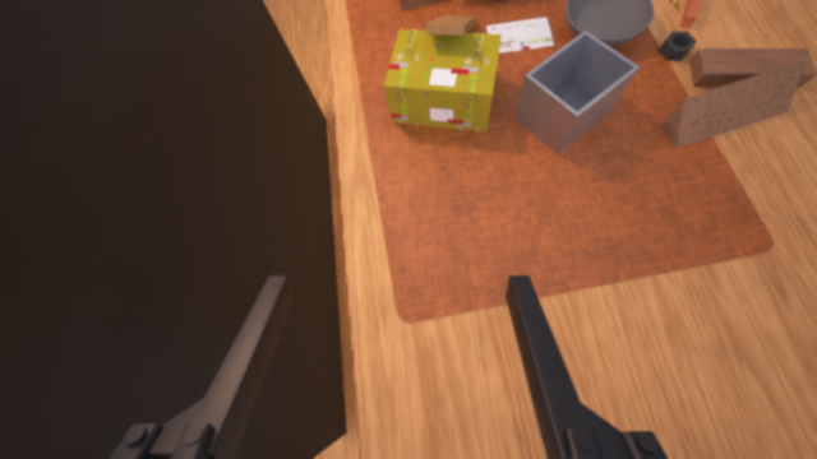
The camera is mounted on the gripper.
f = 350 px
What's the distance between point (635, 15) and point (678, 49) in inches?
3 inches
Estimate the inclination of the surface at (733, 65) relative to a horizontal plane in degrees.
0 degrees
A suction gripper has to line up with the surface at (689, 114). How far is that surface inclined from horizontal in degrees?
54 degrees
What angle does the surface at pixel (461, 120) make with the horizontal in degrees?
90 degrees
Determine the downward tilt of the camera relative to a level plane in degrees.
69 degrees
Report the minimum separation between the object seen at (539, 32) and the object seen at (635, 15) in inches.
1 inch
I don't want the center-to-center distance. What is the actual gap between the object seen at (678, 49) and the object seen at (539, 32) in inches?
5 inches
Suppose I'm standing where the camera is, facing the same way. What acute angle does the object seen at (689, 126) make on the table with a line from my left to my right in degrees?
16 degrees
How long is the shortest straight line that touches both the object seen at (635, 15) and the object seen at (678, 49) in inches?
1 inch
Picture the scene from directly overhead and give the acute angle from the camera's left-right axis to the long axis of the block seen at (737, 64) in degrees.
7 degrees
